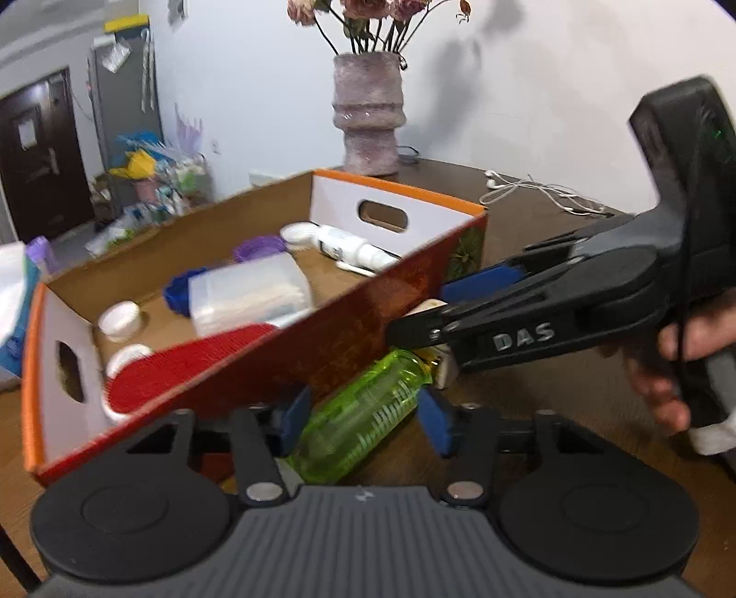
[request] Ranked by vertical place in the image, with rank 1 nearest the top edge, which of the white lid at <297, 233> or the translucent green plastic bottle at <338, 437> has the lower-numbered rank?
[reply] the white lid
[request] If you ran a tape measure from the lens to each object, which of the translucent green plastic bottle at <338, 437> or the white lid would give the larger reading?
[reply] the white lid
